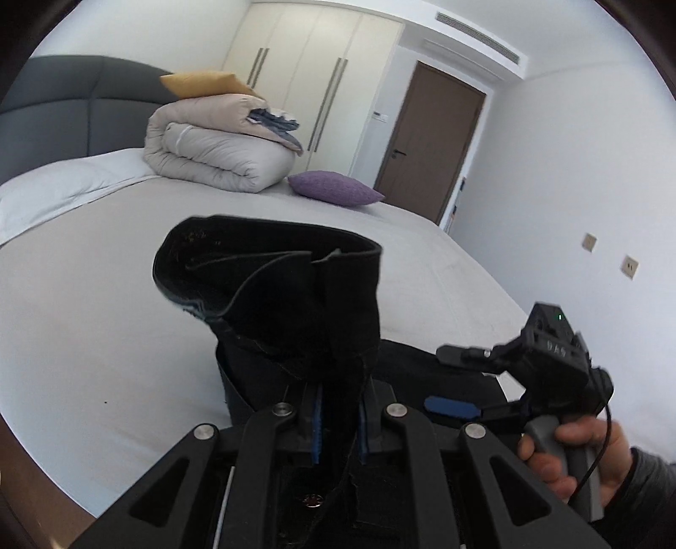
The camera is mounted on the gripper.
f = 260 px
How far is it from the rolled duvet @ (219, 148) over to the surface at (426, 126)? Roughly is fine.
=> 104 in
Guess how far the rolled duvet @ (219, 148) is from the lens. Roughly is fine.
=> 34 in
From where this photo was taken, how far away is the surface at (381, 513)? Roughly is fine.
=> 6 in
Between the surface at (426, 126) and the purple cushion @ (333, 193), which is at greater depth?
=> the surface at (426, 126)
